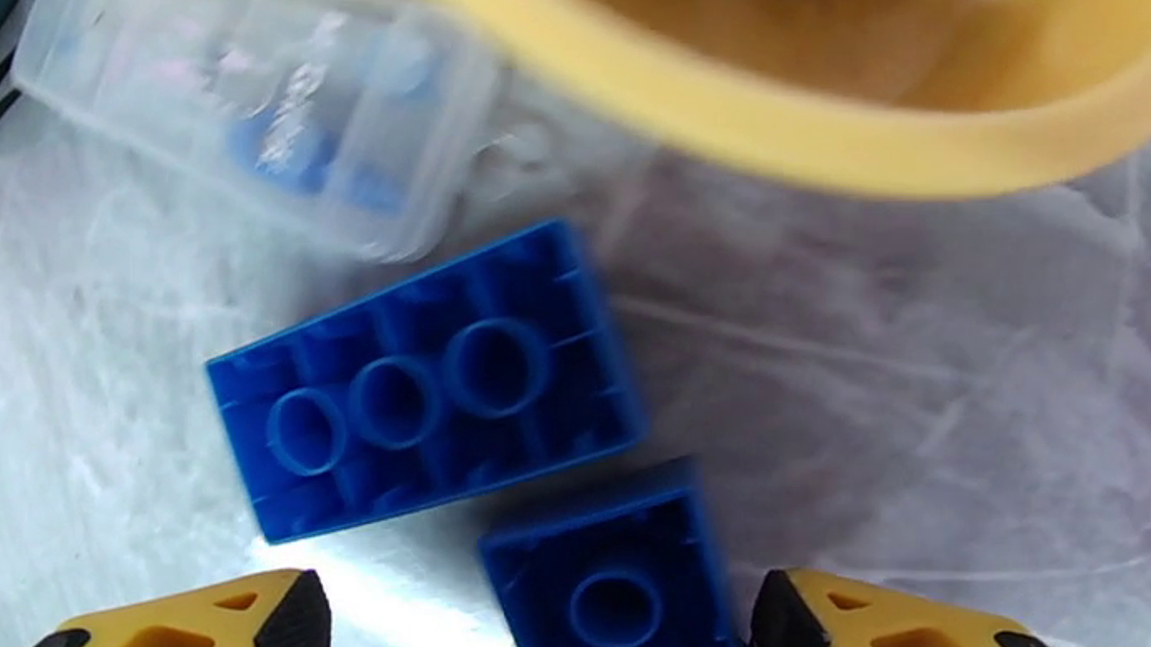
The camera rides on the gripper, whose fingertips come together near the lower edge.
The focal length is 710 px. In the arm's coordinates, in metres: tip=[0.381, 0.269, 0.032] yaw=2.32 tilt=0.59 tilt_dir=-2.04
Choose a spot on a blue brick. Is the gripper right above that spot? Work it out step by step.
Blue brick: at (607, 581)
Spot straight below the gripper: (551, 609)
Offset right in the picture ≈ 0.008 m
Offset up in the picture ≈ 0.004 m
Picture right, in the arm's axes = (cos(yaw), sin(yaw)) = (cos(2.32), sin(2.32)) = (-0.681, 0.732)
Picture up, in the arm's axes = (-sin(yaw), cos(yaw)) = (-0.732, -0.681)
Move = offset right × picture right + offset up × picture up = 0.008 × (-0.681, 0.732) + 0.004 × (-0.732, -0.681) = (-0.008, 0.003) m
New position = tip + move = (0.381, 0.269) + (-0.008, 0.003) = (0.373, 0.272) m
Length of the move = √((-0.008)² + 0.003²) = 0.009 m
Lined up (within 0.02 m)? 0.009 < 0.02, so yes
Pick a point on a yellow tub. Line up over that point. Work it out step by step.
Yellow tub: at (1005, 64)
Spot straight below the gripper: (551, 609)
Offset right in the picture ≈ 0.074 m
Offset up in the picture ≈ 0.080 m
Picture right, in the arm's axes = (cos(yaw), sin(yaw)) = (cos(2.32), sin(2.32)) = (-0.681, 0.732)
Picture up, in the arm's axes = (-sin(yaw), cos(yaw)) = (-0.732, -0.681)
Move = offset right × picture right + offset up × picture up = 0.074 × (-0.681, 0.732) + 0.080 × (-0.732, -0.681) = (-0.109, 0.000) m
New position = tip + move = (0.381, 0.269) + (-0.109, 0.000) = (0.272, 0.269) m
Length of the move = √((-0.109)² + 0.000²) = 0.109 m
Lined up before moving (within 0.02 m)? 0.109 ≥ 0.02, so no
